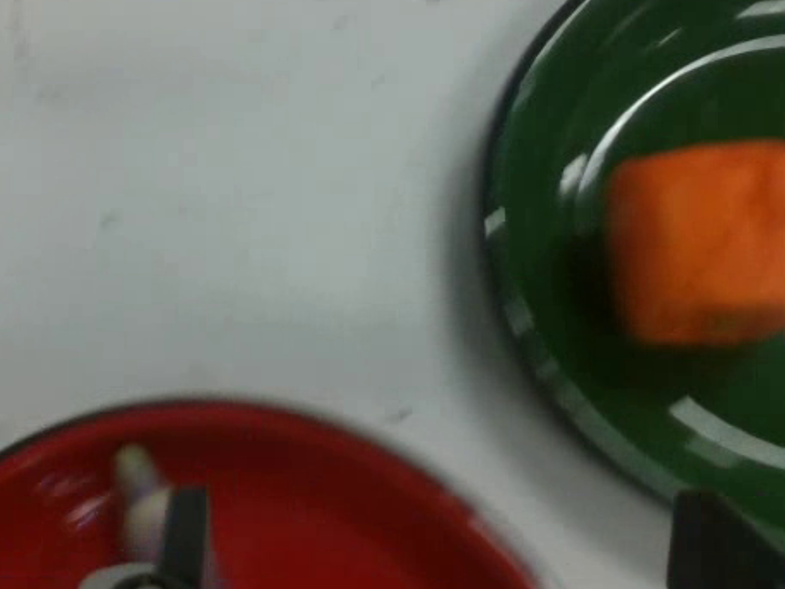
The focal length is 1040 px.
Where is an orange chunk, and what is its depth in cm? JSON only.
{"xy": [710, 220], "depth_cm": 28.4}
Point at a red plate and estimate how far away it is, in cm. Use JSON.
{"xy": [342, 545], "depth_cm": 32.5}
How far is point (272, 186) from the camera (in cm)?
37.2
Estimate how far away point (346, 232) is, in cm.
36.3
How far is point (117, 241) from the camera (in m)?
0.376
